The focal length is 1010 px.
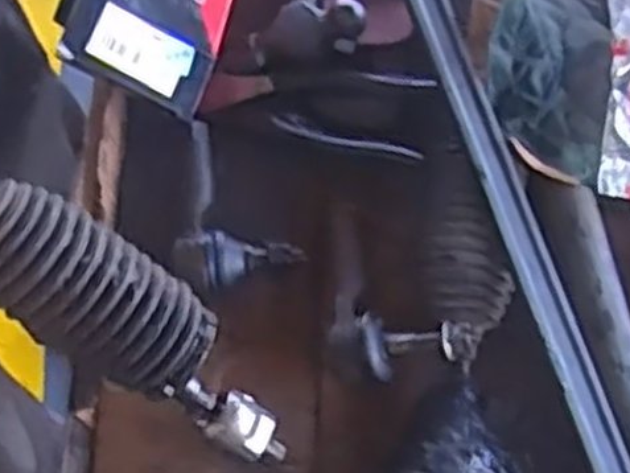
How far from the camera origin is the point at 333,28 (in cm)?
66.4

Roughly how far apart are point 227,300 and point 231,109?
0.12m

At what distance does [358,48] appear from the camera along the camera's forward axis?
684 millimetres

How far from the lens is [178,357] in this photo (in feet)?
1.74

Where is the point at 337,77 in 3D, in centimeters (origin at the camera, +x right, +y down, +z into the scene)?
(1.6, -10.4, 67.9)

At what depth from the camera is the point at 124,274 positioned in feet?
1.69

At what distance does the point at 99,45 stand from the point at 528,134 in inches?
10.10

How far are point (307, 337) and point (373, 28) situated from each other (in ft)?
0.71

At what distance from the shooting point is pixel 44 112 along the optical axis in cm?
73.7

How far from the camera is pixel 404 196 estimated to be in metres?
0.63

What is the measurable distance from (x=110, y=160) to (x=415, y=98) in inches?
7.76

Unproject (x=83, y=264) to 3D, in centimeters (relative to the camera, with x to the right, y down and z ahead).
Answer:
(-11.1, 1.5, 50.6)

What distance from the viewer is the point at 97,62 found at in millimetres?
618

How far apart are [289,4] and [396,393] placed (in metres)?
0.26

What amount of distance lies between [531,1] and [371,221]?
0.17 metres

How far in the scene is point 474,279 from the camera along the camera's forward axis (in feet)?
1.86

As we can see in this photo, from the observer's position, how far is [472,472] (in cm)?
53.8

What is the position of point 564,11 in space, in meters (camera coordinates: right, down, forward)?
(0.159, -0.143, 0.646)
